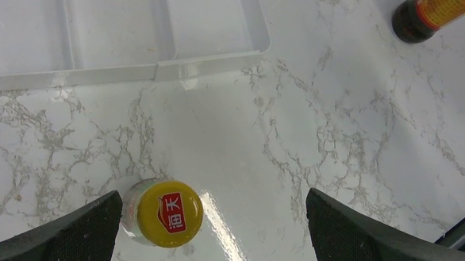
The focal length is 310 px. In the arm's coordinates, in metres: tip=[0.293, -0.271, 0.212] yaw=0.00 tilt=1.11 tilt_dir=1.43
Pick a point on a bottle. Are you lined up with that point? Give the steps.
Bottle: at (427, 12)
Where the gripper would land, going straight down: (206, 198)
Gap right in the picture ≈ 0.334 m
Gap up in the picture ≈ 0.265 m
Picture right, in the arm's axes = (cos(yaw), sin(yaw)) = (cos(0.00), sin(0.00)) = (1.000, 0.000)
Picture up, in the arm's axes = (-sin(yaw), cos(yaw)) = (0.000, 1.000)
Move = gap right × picture right + gap up × picture up = 0.334 × (1.000, 0.000) + 0.265 × (0.000, 1.000) = (0.334, 0.265) m
Goal = tip + move = (0.293, -0.271) + (0.334, 0.265) = (0.627, -0.006) m
Distance to move = √(0.334² + 0.265²) = 0.426 m
Lined up (within 0.02 m)? 0.426 ≥ 0.02, so no
